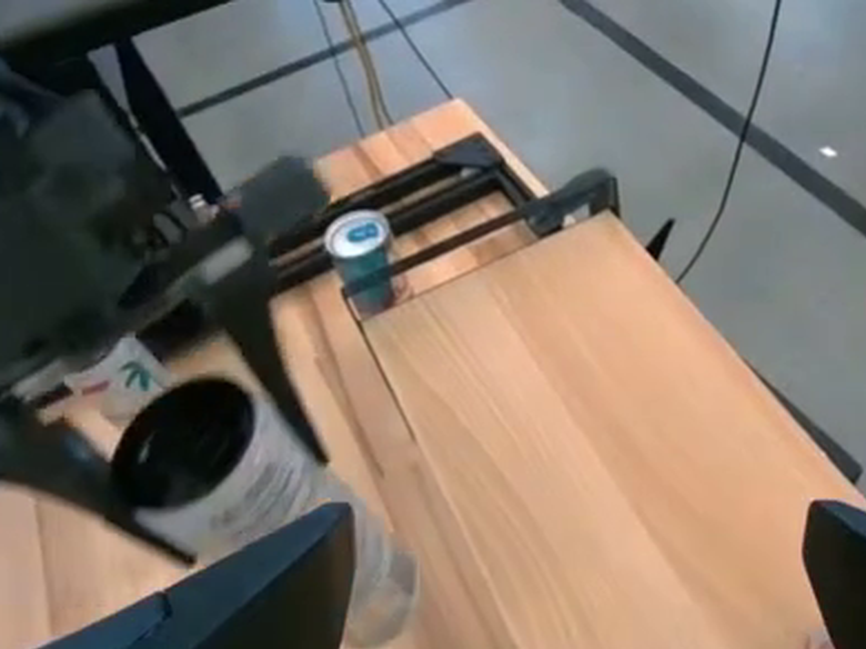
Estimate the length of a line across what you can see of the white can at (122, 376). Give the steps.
True size ≈ 4.8 cm
Opposite edges: (98, 398), (150, 353)
Size in the image = √((150 - 98)² + (398 - 353)²) = 69 px
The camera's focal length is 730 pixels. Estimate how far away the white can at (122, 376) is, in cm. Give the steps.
Depth = focal length · true size / size in the image = 730 · 4.8 / 69 = 50.8 cm
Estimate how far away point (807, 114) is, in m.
2.060
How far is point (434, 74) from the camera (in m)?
2.423
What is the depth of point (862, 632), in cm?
9.3
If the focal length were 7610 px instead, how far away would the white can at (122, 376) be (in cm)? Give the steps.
Depth = focal length · true size / size in the image = 7610 · 4.8 / 69 = 529.4 cm
